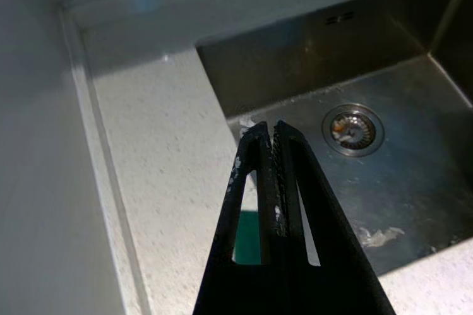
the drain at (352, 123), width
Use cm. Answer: It's about 11.4 cm across.
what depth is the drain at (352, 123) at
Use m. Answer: 0.768 m from the camera.
